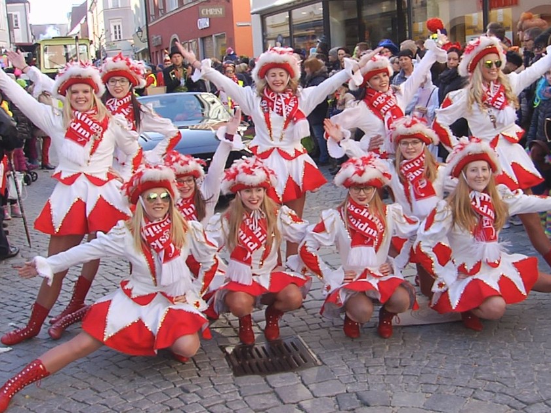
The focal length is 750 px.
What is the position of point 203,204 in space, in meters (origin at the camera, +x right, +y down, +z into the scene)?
(-0.54, -0.02, 5.65)

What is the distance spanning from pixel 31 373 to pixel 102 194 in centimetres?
148

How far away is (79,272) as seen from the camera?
24.1ft

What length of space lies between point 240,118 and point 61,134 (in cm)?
132

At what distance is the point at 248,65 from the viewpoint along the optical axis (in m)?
16.8

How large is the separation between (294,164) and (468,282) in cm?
165

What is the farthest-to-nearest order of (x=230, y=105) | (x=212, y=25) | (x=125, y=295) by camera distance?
(x=212, y=25)
(x=230, y=105)
(x=125, y=295)

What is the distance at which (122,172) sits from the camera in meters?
5.93

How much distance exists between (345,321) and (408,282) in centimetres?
51

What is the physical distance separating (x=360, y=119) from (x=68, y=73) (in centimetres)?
236

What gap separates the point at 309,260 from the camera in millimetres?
5031

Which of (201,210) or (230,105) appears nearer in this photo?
(201,210)

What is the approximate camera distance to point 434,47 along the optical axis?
6.36 metres

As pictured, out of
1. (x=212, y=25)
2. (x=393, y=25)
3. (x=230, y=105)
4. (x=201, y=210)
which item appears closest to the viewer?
(x=201, y=210)

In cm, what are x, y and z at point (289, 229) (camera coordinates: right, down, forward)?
(10, 16, 516)

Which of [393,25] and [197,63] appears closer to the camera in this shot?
[197,63]

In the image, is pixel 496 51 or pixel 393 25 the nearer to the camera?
pixel 496 51

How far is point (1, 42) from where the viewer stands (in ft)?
214

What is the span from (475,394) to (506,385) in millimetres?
219

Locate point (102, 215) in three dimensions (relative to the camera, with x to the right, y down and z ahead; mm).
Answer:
(-1235, 63, 5357)

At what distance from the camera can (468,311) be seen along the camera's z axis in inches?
200

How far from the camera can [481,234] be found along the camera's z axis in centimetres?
501

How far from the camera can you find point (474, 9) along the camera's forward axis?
1432cm
